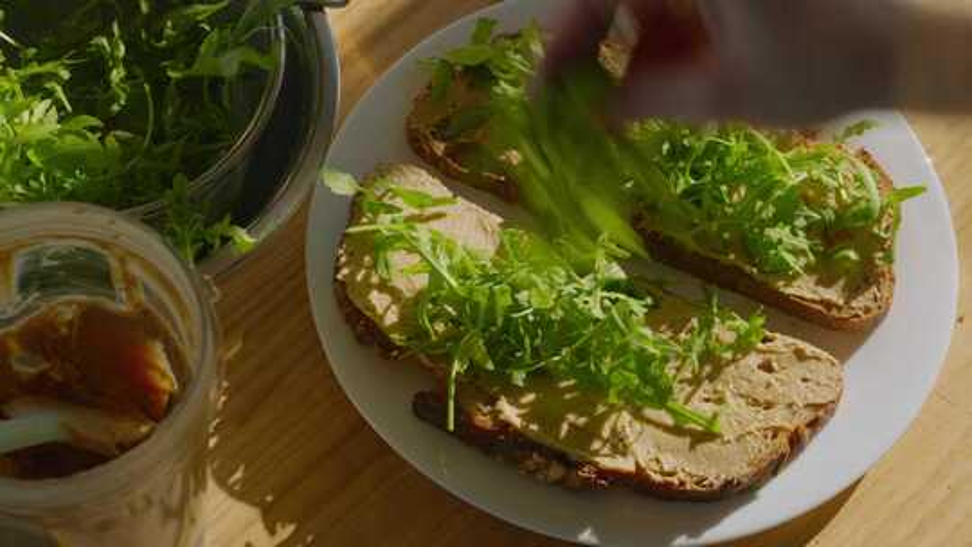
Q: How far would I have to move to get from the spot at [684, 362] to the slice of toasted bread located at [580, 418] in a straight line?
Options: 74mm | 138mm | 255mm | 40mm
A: 40mm
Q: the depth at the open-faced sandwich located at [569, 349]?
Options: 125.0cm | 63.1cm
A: 63.1cm
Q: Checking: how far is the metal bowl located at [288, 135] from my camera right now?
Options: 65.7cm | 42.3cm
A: 65.7cm
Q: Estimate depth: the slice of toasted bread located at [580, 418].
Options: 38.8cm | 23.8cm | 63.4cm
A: 63.4cm
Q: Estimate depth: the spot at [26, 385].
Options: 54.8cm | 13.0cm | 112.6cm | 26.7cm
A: 54.8cm
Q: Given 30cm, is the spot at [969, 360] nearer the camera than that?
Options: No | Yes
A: No
